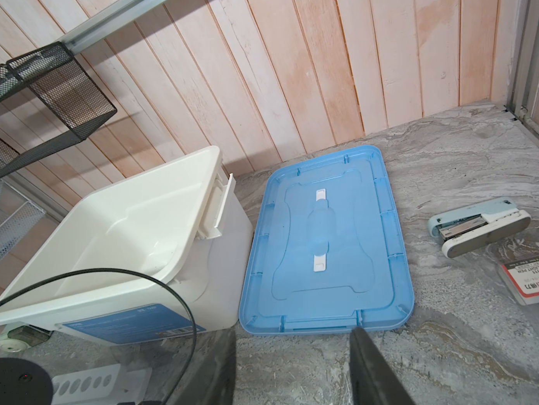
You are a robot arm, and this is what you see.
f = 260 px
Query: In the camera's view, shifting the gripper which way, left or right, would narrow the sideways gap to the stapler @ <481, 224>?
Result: right
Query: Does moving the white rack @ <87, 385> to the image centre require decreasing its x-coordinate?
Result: no
